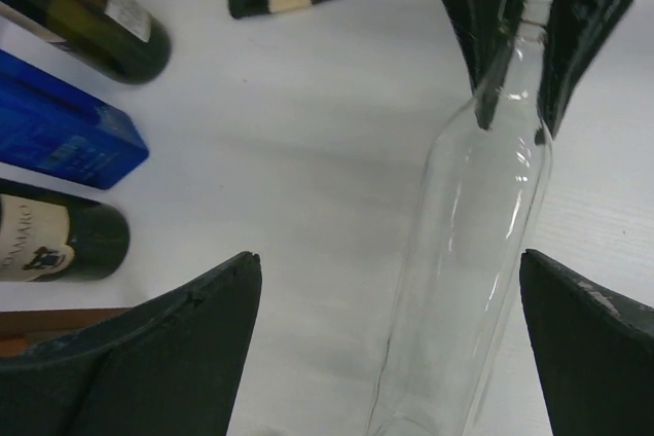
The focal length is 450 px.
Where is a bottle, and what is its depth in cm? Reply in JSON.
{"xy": [34, 233], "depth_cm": 31.3}
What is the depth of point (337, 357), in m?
0.349
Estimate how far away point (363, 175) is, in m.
0.375
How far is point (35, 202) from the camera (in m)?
0.321
